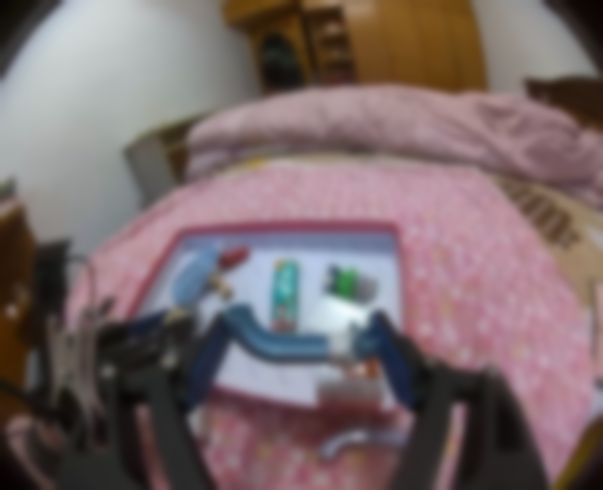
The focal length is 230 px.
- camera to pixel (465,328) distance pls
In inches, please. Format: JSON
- {"result_in": 6.0}
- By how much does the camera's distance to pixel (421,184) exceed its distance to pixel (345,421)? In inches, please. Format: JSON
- {"result_in": 9.5}
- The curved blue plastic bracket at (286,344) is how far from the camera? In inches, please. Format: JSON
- {"result_in": 4.0}
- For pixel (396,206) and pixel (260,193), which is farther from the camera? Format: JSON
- {"result": "pixel (260,193)"}
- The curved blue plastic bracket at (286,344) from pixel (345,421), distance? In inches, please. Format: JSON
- {"result_in": 3.7}
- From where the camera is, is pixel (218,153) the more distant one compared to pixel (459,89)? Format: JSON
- {"result": false}
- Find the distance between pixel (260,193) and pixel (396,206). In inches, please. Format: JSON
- {"result_in": 9.7}
